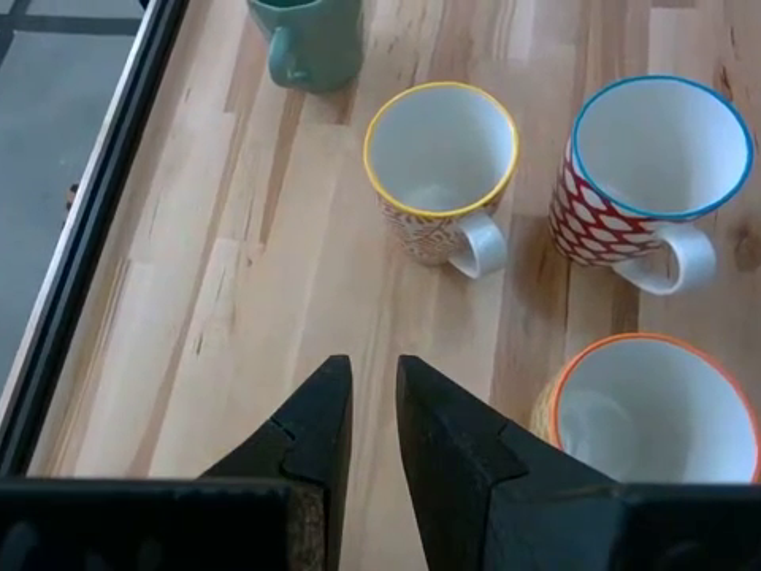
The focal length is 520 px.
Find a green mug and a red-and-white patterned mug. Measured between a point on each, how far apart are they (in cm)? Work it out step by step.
Green mug: at (309, 29), depth ≈ 35.9 cm
Red-and-white patterned mug: at (655, 167), depth ≈ 30.1 cm
Offset in the image plane ≈ 23.5 cm
Depth offset = 35.9 - 30.1 = 5.8 cm
Straight-line distance = sqrt(offset in the image plane^2 + depth offset^2) = sqrt(23.5^2 + 5.8^2) = 24.2 cm
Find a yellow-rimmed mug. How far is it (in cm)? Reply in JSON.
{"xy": [441, 137], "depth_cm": 32.4}
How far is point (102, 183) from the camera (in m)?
0.432
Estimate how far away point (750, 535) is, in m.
0.037
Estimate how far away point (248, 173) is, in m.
0.424
